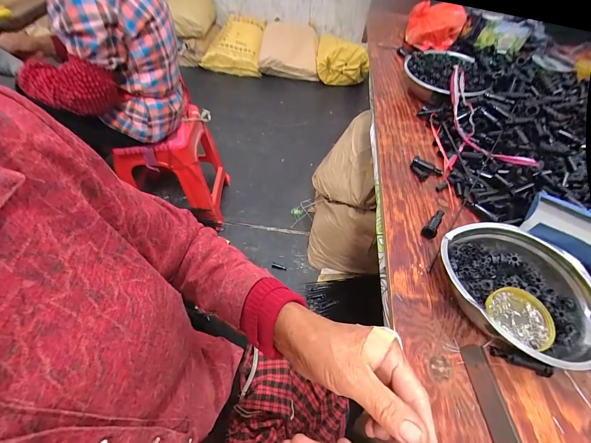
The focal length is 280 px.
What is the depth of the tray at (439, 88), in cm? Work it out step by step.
Edge pixels: (413, 84), (486, 89)
Real size ≈ 20.6 cm
Apparent size = √((486 - 413)² + (89 - 84)²) = 73 px
Depth = focal length × real size / apparent size = 280 × 20.6 / 73 = 79.0 cm
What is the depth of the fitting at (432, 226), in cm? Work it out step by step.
Edge pixels: (439, 209), (428, 239)
Real size ≈ 5.8 cm
Apparent size = √((439 - 428)² + (239 - 209)²) = 32 px
Depth = focal length × real size / apparent size = 280 × 5.8 / 32 = 50.8 cm
